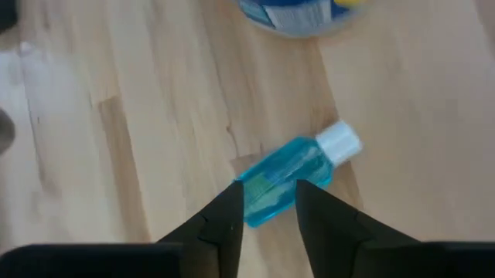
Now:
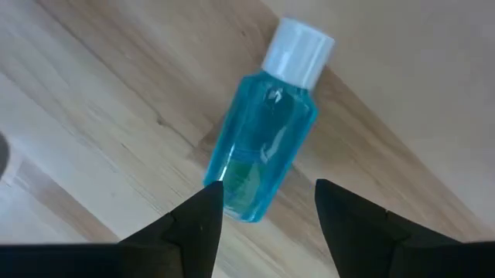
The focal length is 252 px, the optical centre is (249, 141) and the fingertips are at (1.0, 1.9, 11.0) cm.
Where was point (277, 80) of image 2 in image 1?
[319, 149]
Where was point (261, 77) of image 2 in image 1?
[311, 142]
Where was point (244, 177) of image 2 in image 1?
[264, 191]
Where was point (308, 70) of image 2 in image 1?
[338, 155]
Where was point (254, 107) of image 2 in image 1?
[295, 156]
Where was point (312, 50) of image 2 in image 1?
[346, 146]
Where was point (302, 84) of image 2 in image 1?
[331, 160]
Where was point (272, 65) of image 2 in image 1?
[320, 141]
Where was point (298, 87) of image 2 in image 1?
[328, 160]
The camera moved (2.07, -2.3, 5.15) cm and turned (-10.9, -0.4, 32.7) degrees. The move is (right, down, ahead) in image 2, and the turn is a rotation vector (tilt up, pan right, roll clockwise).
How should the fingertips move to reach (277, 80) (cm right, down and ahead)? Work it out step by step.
In image 1: (319, 149)
Lens distortion: small
Corrected for the turn = (319, 149) rotated by (10.9, 0.4, -32.7) degrees = (302, 62)
Parallax in x = 302 - 277 = 25 px
Pixels from centre = 302 - 249 = 53 px
Depth = (focal length · move right - pixels from centre · move ahead) / parallax = (252 · 2.07 - 53 · 5.15) / 25 = (521.64 - 272.95) / 25 = 248.69 / 25 = 9.9 cm
Right of the camera = (x - centre x) · depth / focal length = (277 - 249) · 9.9 / 252 = 1.1 cm
Down from the camera = (y - centre y) · depth / focal length = (80 - 141) · 9.9 / 252 = -2.4 cm
From the fingertips = (right, down, depth) - fingertips = (1.1, -2.4, 9.9) - (1.0, 1.9, 11.0) = (0.1, -4.3, -1.1) cm
Between the fingers? no
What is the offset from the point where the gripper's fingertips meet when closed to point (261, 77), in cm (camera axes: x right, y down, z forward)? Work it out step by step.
In image 1: (311, 142)
Lens distortion: small
Corrected for the turn = (311, 142) rotated by (10.9, 0.4, -32.7) degrees = (291, 60)
Parallax in x = 291 - 261 = 30 px
Pixels from centre = 291 - 249 = 42 px
Depth = (focal length · move right - pixels from centre · move ahead) / parallax = (252 · 2.07 - 42 · 5.15) / 30 = (521.64 - 216.3) / 30 = 305.34 / 30 = 10.2 cm
Right of the camera = (x - centre x) · depth / focal length = (261 - 249) · 10.2 / 252 = 0.5 cm
Down from the camera = (y - centre y) · depth / focal length = (77 - 141) · 10.2 / 252 = -2.6 cm
From the fingertips = (right, down, depth) - fingertips = (0.5, -2.6, 10.2) - (1.0, 1.9, 11.0) = (-0.5, -4.5, -0.8) cm
Between the fingers? no
